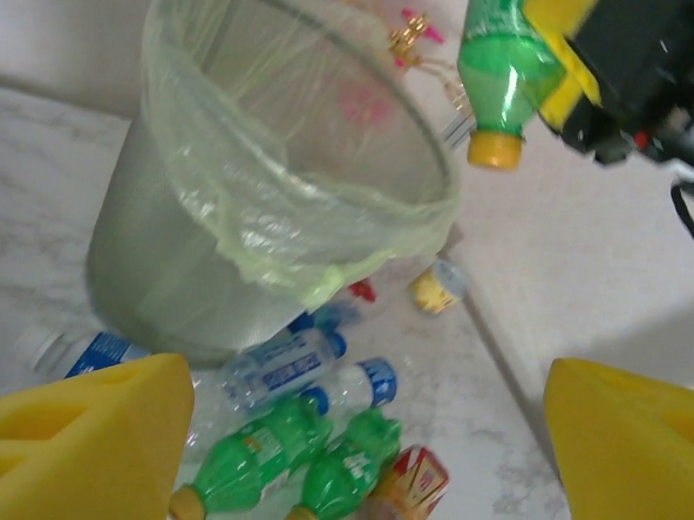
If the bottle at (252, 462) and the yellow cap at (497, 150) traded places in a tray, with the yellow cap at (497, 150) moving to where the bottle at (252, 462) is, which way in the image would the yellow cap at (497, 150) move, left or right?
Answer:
left
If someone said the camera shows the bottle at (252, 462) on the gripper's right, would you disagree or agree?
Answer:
disagree
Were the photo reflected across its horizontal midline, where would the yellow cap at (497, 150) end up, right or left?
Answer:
right
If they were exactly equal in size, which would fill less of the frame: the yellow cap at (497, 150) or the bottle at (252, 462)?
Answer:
the bottle
